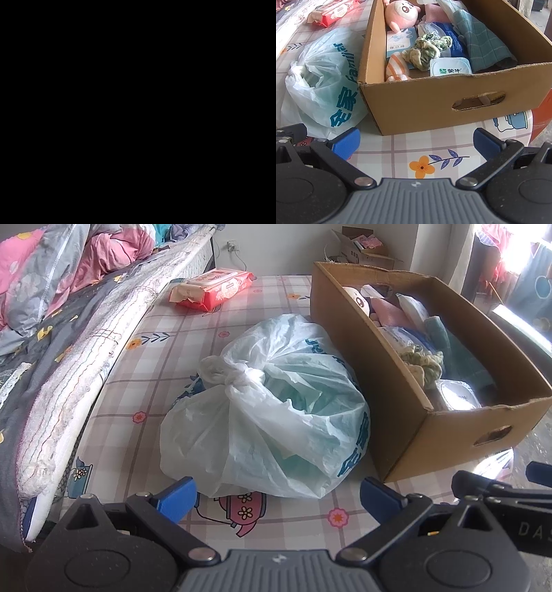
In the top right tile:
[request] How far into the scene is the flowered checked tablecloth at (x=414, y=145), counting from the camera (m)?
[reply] The flowered checked tablecloth at (x=414, y=145) is at a depth of 0.28 metres.
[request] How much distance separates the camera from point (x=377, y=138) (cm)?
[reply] The depth of point (x=377, y=138) is 29 centimetres.
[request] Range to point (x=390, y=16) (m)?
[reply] Point (x=390, y=16) is at a depth of 0.41 metres.
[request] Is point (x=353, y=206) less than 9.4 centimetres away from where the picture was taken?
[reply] yes
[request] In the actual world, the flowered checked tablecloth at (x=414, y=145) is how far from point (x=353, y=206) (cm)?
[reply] The straight-line distance between the flowered checked tablecloth at (x=414, y=145) and point (x=353, y=206) is 23 centimetres.
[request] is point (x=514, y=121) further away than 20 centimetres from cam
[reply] yes
